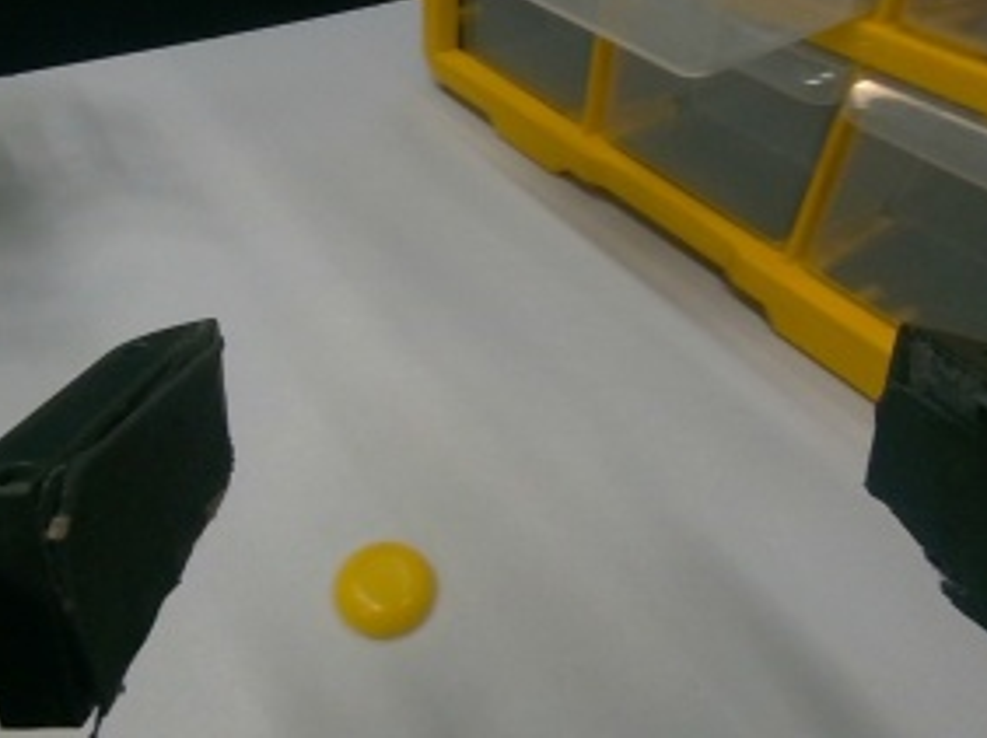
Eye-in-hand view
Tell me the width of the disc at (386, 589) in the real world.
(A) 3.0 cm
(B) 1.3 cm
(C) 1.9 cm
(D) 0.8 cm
A
